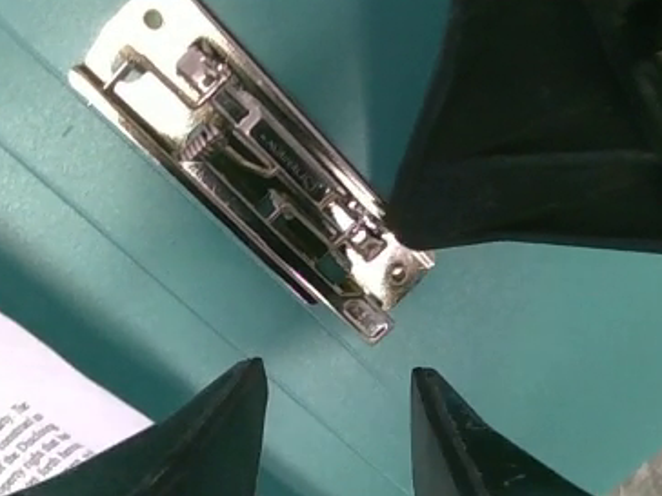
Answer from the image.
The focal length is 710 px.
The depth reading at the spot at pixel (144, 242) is 0.18 metres.
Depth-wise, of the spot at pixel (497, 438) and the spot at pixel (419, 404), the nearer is the spot at pixel (497, 438).
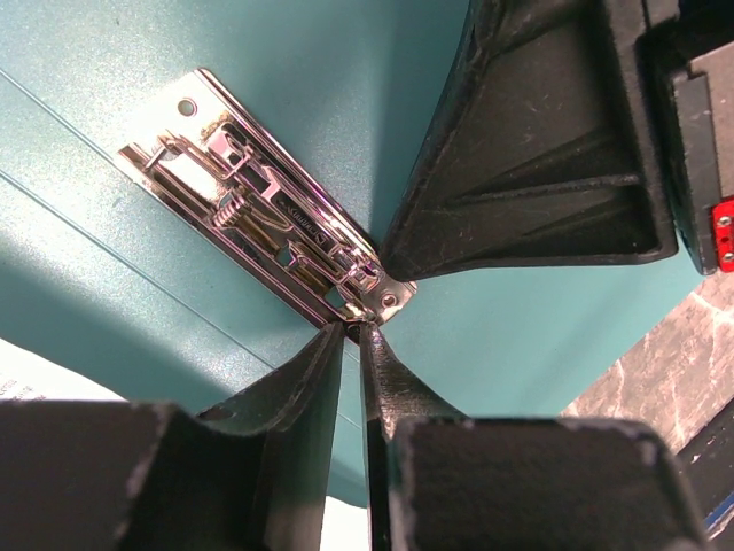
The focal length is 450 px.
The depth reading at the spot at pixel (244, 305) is 0.14 metres.
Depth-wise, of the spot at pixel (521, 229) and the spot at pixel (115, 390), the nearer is the spot at pixel (521, 229).
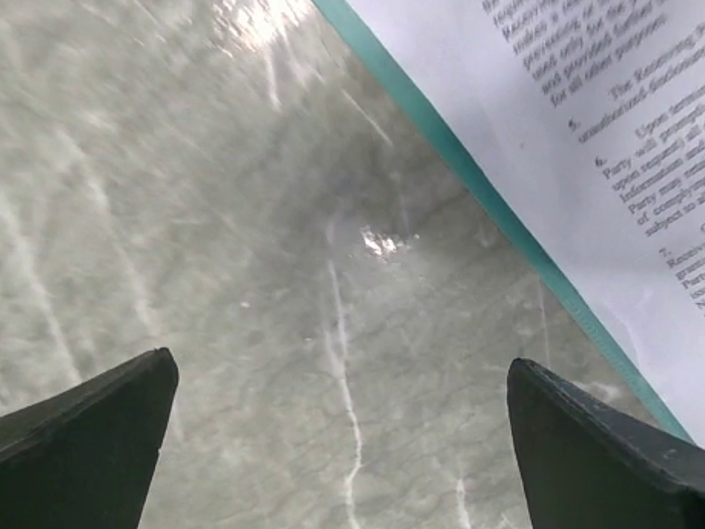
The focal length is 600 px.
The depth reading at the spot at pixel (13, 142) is 0.19 metres.
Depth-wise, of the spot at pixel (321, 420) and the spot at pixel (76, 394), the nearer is the spot at pixel (76, 394).
